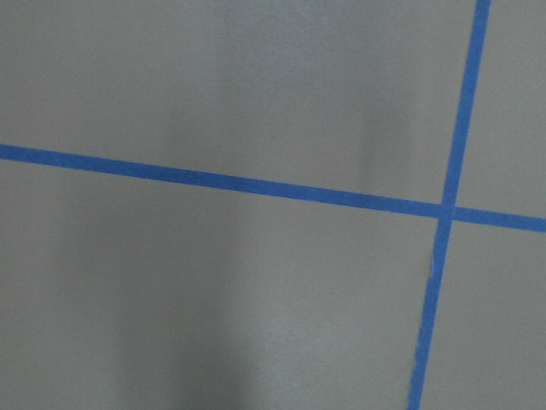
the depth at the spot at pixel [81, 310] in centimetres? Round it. 27 cm.
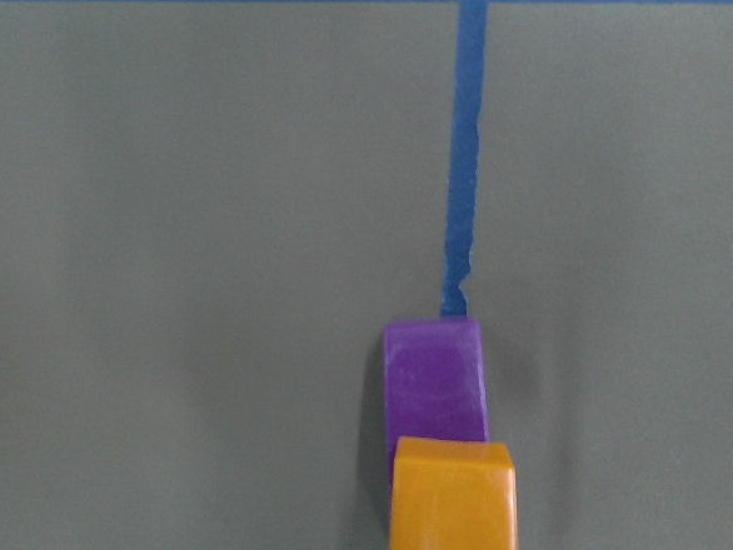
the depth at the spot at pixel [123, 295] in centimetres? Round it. 22 cm.
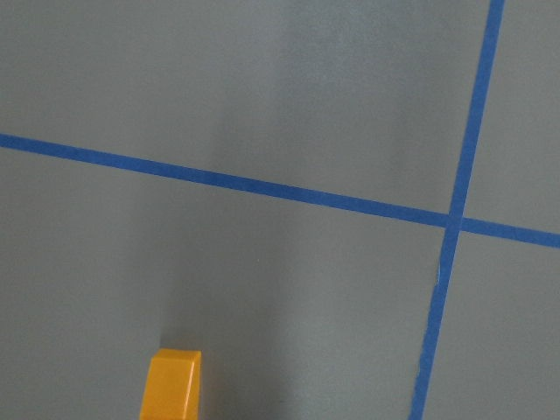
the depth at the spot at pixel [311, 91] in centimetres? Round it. 29 cm.
